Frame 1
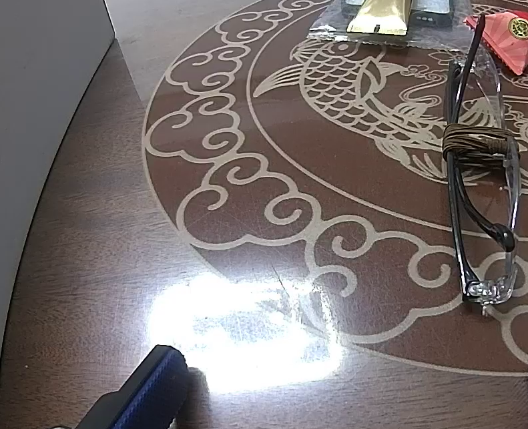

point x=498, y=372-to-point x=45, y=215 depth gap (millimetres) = 80
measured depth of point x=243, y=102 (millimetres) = 201
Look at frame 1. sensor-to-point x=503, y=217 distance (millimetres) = 132
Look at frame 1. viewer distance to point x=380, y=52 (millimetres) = 213
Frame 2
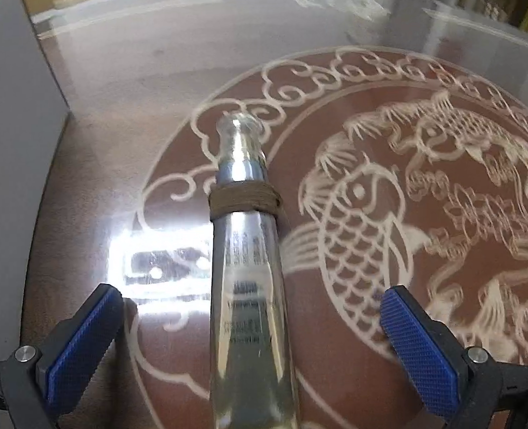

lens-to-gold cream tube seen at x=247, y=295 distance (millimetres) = 102
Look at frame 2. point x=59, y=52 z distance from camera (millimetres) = 223
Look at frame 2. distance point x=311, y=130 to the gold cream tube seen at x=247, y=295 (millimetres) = 103
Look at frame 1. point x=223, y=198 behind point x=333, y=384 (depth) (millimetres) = 53
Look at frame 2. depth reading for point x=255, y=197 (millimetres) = 123
